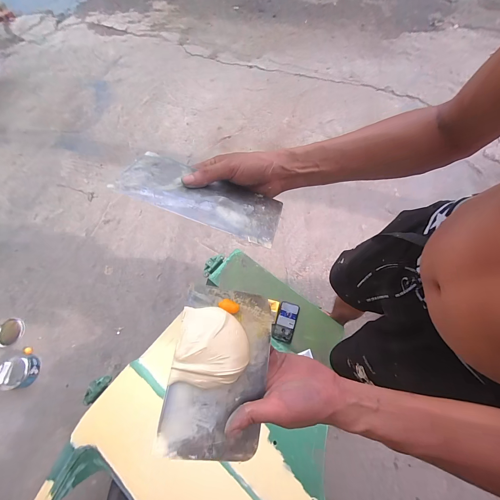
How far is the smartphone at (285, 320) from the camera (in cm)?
99.6
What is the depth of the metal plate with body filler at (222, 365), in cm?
28.0
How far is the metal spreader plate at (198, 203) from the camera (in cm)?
32.8
